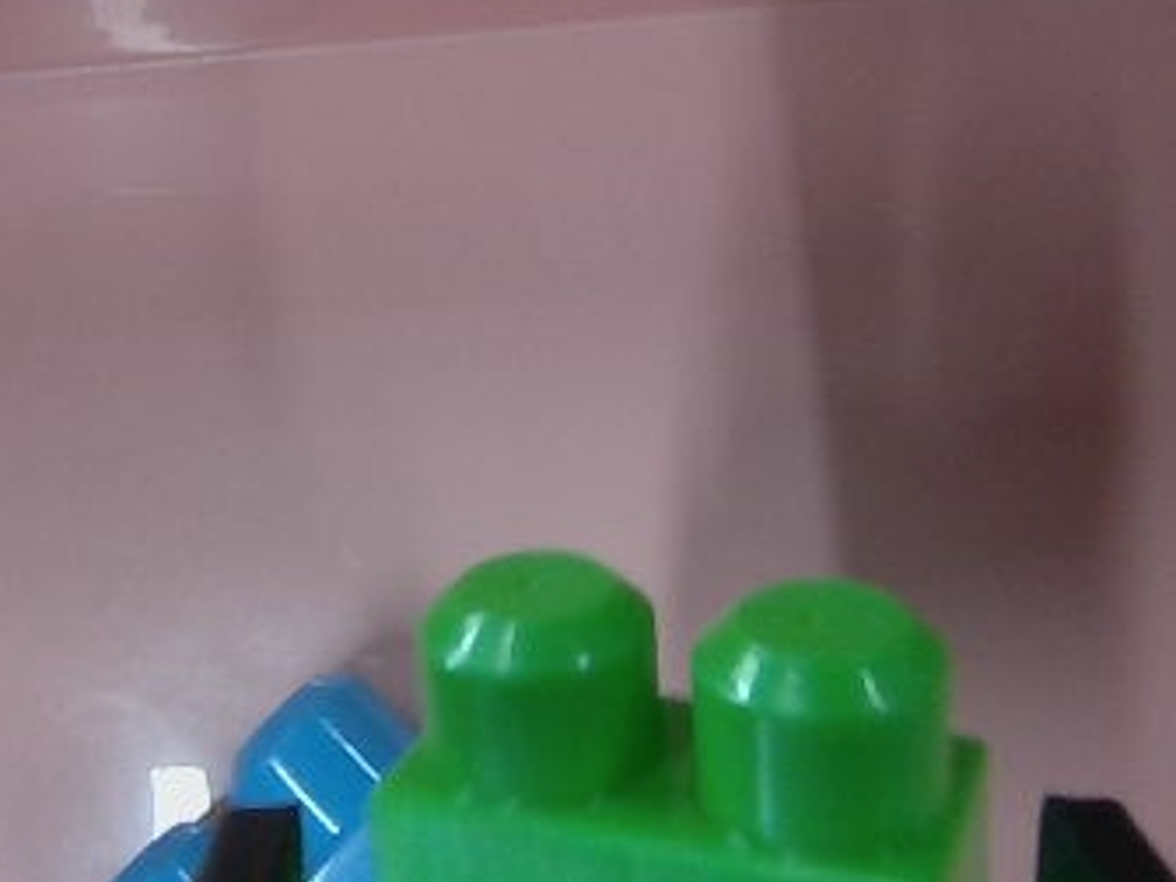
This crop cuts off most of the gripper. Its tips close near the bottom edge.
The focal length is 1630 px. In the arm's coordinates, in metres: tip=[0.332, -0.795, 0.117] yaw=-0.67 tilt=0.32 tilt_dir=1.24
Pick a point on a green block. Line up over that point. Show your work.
Green block: at (698, 866)
Spot straight below the gripper: (665, 872)
Offset right in the picture ~ 0.004 m
Offset up in the picture ~ 0.003 m
Picture right, in the arm's axes = (cos(yaw), sin(yaw)) = (cos(-0.67), sin(-0.67)) = (0.784, -0.621)
Picture up, in the arm's axes = (-sin(yaw), cos(yaw)) = (0.621, 0.784)
Move = offset right * picture right + offset up * picture up = 0.004 * (0.784, -0.621) + 0.003 * (0.621, 0.784) = (0.005, 0.000) m
Goal = tip + move = (0.332, -0.795) + (0.005, 0.000) = (0.337, -0.795) m
Length of the move = sqrt(0.005**2 + 0.000**2) = 0.005 m
Lined up already (within 0.02 m)? 0.005 < 0.02, so yes
